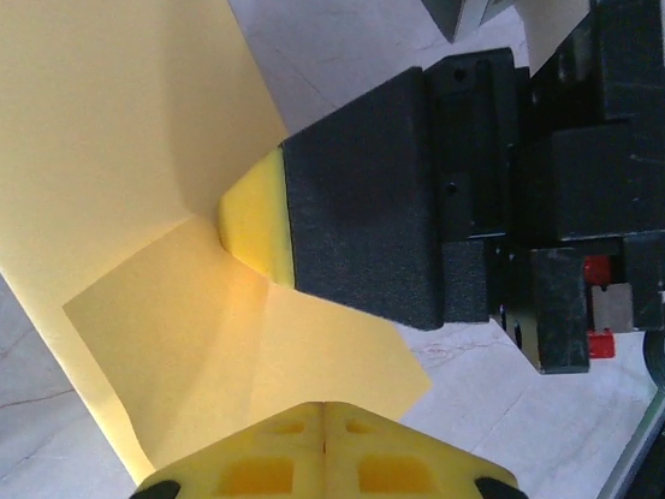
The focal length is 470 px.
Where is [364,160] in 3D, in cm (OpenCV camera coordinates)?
(0.7, -2.0, 10.8)

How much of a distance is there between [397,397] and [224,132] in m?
0.12

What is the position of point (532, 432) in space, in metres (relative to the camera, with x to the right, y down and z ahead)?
(0.100, 0.091, 0.236)

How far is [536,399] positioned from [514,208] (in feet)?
0.56

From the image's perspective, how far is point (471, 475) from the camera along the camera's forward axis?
0.210ft

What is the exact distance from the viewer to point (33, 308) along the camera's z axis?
114 mm

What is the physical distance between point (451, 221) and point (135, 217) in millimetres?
85

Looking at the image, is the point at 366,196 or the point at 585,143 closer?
the point at 585,143

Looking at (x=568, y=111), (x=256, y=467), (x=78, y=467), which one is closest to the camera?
(x=256, y=467)

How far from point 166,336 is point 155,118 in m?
0.06

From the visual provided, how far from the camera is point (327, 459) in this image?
68 mm

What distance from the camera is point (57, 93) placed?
120 mm

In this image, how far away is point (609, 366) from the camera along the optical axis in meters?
0.29

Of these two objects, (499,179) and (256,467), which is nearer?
(256,467)

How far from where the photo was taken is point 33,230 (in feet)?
0.38

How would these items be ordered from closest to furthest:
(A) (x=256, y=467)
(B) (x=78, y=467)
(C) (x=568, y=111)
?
1. (A) (x=256, y=467)
2. (C) (x=568, y=111)
3. (B) (x=78, y=467)

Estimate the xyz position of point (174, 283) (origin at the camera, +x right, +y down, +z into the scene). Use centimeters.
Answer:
(-4.6, 1.0, 13.6)

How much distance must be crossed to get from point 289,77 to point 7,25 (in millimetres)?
82

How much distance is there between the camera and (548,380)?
0.25m

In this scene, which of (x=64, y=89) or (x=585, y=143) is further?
(x=64, y=89)

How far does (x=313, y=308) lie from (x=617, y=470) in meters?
0.24

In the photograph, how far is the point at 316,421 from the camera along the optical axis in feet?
0.26

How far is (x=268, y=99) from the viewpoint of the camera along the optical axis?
15.8 cm
